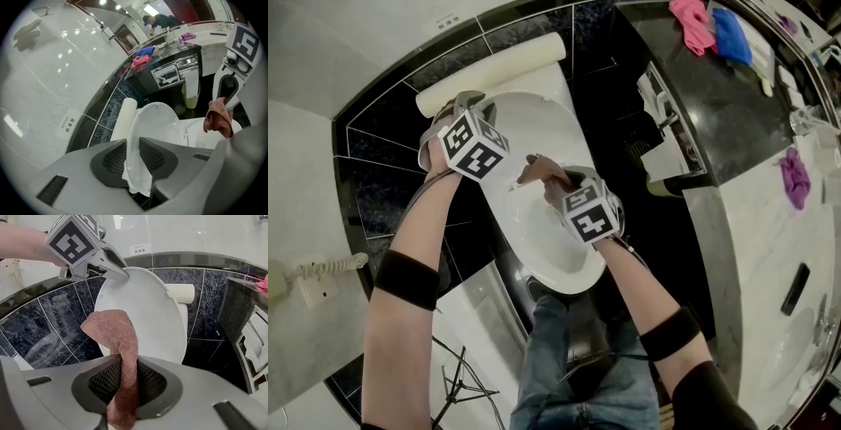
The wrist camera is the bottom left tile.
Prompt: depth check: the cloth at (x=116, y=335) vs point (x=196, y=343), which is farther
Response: Point (x=196, y=343).

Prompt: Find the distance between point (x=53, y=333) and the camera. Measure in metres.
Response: 0.360 metres.

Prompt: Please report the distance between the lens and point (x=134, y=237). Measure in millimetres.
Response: 267 millimetres.

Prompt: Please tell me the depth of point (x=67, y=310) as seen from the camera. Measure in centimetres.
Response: 42.3 centimetres.

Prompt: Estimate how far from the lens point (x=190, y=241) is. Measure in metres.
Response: 0.212 metres.

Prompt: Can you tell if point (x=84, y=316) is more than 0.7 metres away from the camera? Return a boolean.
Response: False

